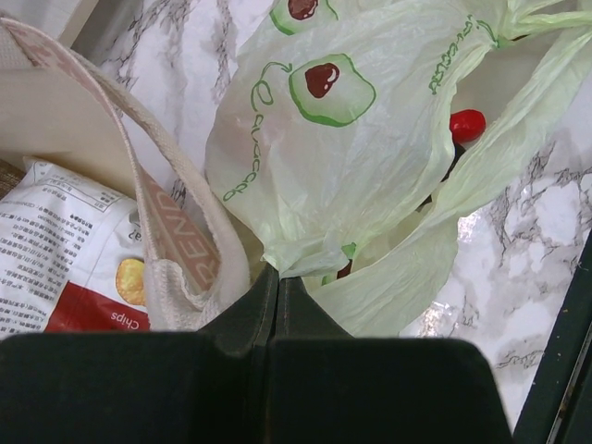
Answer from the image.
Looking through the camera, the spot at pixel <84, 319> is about 0.246 m away.
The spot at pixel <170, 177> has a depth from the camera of 0.377 m.
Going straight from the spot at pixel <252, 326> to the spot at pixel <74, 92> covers 0.203 m.
